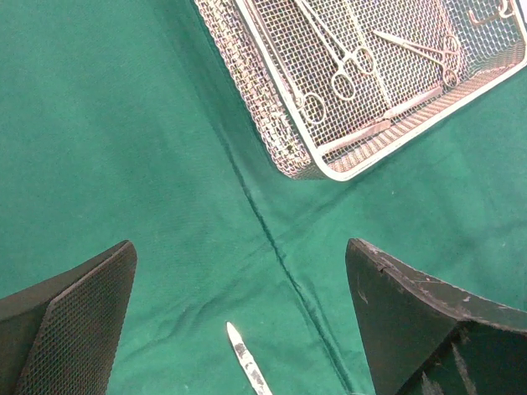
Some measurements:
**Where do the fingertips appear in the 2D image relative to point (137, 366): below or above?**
Above.

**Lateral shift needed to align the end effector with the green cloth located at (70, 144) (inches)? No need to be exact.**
5 inches to the left.

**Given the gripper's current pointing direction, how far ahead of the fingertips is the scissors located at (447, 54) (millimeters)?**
347 millimeters.

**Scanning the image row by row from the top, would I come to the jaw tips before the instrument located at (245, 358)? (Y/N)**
Y.

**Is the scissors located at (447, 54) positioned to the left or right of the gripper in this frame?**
Right.

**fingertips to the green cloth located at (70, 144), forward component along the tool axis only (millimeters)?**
120 millimeters.

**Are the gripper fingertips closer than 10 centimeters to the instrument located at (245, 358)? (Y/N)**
N.

